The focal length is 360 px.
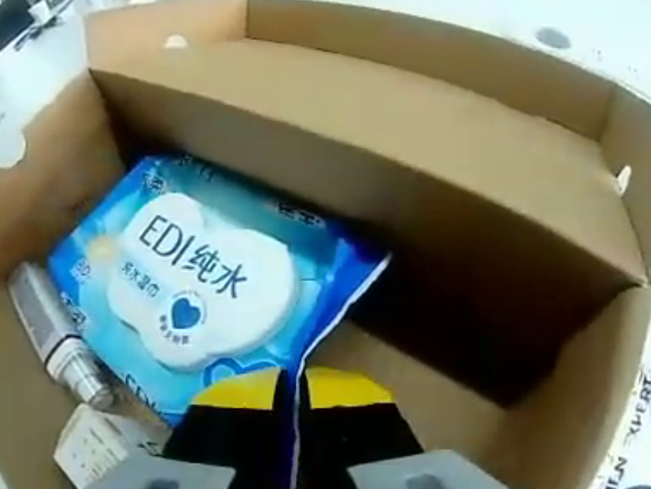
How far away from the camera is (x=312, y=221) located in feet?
0.48

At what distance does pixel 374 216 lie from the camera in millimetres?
124

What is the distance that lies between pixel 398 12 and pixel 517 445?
0.799 feet

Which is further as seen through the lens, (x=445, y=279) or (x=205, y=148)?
(x=205, y=148)

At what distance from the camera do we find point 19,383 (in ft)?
0.37

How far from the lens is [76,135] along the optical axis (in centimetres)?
19.1

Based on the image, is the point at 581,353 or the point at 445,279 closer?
the point at 581,353

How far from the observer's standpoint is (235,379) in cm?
10.2

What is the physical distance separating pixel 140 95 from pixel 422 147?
0.478ft

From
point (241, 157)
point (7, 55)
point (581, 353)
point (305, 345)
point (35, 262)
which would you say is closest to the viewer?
point (581, 353)

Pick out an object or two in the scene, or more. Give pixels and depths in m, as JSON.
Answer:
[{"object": "wipes pack", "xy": [202, 293], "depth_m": 0.144}]

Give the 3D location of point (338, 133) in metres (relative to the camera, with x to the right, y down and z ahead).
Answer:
(0.004, -0.034, 0.107)

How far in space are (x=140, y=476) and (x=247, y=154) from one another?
0.402ft

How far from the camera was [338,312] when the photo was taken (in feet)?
0.40

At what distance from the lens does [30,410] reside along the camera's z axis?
105 millimetres

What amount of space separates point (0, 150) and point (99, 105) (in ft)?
1.08

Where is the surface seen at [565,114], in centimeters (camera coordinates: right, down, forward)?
(15.0, -7.4, 17.7)

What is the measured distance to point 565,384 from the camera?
83 mm
